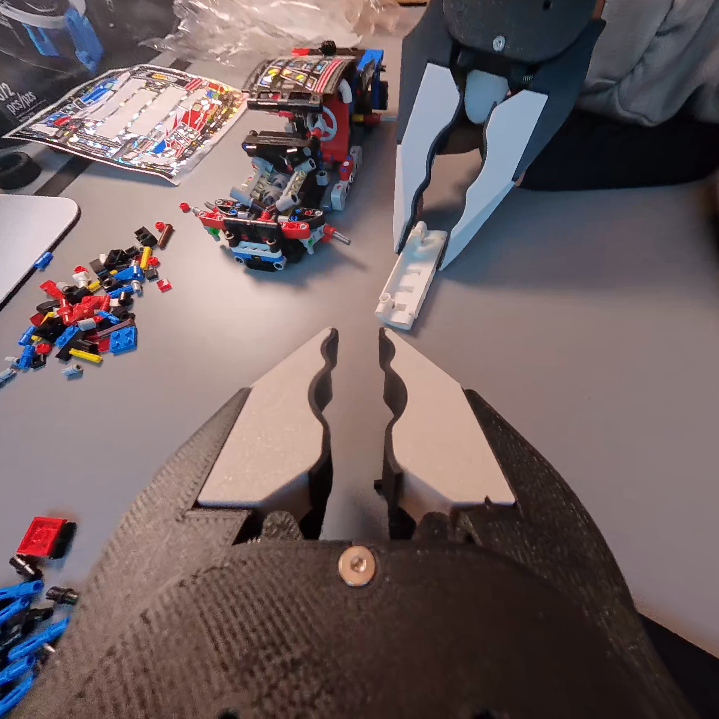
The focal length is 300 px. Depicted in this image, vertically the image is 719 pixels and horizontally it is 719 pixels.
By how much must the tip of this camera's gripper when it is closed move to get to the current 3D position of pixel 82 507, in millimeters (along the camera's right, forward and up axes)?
(-149, 9, -94)

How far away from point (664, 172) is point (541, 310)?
6.62 inches

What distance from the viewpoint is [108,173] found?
1.007 feet

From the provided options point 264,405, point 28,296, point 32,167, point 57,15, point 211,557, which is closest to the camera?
point 211,557

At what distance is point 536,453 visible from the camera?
75 mm

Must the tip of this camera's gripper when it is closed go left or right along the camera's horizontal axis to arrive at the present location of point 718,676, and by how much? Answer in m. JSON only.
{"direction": "right", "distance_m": 0.126}

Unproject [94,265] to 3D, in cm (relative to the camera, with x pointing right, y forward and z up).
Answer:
(-20.6, 23.5, 7.3)

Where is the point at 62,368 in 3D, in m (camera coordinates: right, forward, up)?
(-0.200, 0.203, -0.006)

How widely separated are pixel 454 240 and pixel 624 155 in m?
0.168

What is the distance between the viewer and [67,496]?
16.5 centimetres

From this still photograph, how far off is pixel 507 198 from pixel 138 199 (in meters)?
0.333

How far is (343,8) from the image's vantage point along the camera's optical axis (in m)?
0.371

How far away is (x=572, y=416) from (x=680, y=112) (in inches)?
10.53

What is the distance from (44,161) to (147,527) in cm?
46.9

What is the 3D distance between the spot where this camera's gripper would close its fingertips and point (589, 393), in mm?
137

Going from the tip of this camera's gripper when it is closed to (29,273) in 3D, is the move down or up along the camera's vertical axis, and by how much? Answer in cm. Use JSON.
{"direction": "up", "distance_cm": 5.6}

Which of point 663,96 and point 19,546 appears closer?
point 19,546

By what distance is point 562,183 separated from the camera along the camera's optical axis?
0.244 metres

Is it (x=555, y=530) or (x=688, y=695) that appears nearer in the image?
(x=555, y=530)

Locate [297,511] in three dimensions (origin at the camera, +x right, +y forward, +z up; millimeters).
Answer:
(-15, 71, -36)

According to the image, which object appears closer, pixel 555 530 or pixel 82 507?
pixel 555 530

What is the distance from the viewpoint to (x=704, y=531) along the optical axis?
139 mm

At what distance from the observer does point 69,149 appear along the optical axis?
0.968 feet

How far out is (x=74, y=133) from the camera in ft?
1.000

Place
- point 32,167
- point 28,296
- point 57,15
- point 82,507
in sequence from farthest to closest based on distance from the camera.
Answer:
point 57,15 → point 32,167 → point 28,296 → point 82,507

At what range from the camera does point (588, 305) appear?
0.198 meters

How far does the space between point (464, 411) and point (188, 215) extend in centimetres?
29.5
